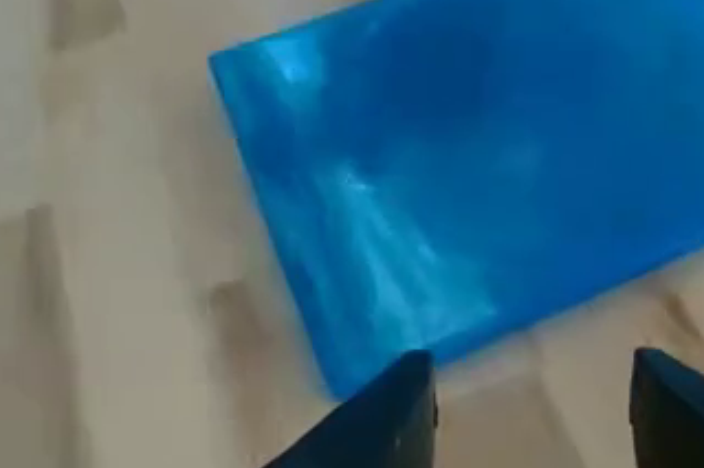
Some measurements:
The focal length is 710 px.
> How far ahead, along the approach direction, is the blue case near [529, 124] from the gripper fingers? In cm, please. Tell me briefly.
14.2 cm in the pointing direction.
> State whether the blue case appears left or right of the gripper. Tell me briefly.
Right!
> Find how much the blue case is above or below the end effector axis, per the wrist camera. In cm, please. Tell me briefly.
Roughly 1.3 cm up.
